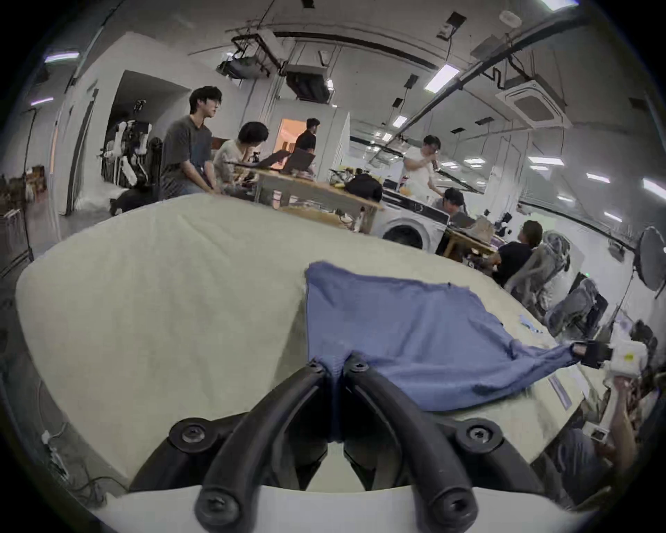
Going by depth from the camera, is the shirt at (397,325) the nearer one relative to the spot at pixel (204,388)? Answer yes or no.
no
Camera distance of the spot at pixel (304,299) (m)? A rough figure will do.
0.37 meters
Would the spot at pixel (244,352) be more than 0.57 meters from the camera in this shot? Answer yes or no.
no
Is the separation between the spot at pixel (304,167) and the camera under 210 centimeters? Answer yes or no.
yes
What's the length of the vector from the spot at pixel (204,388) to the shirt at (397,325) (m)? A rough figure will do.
0.30 meters
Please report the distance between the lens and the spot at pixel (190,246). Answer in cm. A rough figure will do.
41 centimeters
